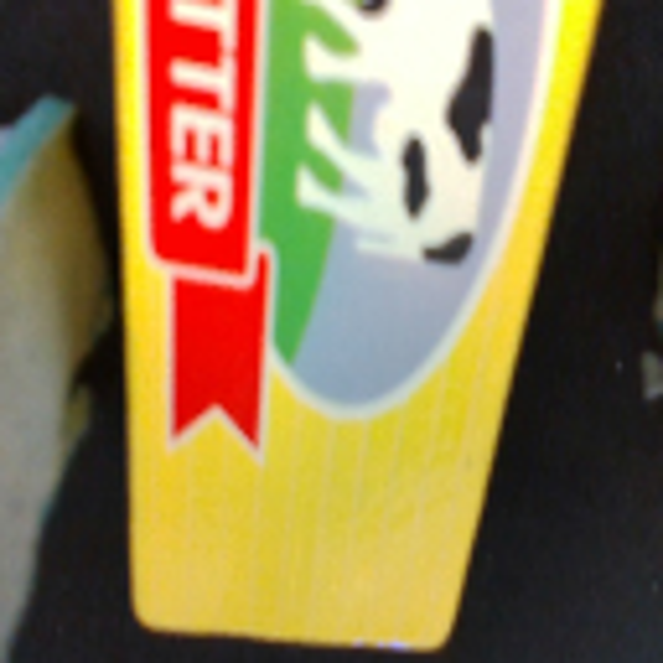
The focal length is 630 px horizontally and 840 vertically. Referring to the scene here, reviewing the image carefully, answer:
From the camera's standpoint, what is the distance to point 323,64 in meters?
0.047

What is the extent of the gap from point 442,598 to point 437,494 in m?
0.010

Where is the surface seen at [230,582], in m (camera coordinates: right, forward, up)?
(-0.010, 0.065, -0.019)

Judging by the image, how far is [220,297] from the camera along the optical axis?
5.3 centimetres

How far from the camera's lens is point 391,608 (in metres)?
0.066

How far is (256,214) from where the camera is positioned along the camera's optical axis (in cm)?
5.1

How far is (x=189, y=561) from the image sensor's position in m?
0.064

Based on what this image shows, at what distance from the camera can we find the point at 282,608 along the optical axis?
0.217 feet

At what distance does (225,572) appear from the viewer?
0.064m

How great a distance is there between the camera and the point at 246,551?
0.063 metres

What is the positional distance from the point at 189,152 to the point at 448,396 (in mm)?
27

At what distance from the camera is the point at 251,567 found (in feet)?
0.210

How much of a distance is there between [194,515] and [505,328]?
0.032 m

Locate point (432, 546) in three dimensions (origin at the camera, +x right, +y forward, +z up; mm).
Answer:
(10, 62, -15)

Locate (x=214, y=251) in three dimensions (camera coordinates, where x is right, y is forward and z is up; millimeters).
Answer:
(-10, 52, 5)

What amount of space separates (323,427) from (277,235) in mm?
14

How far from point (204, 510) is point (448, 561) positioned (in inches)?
0.96
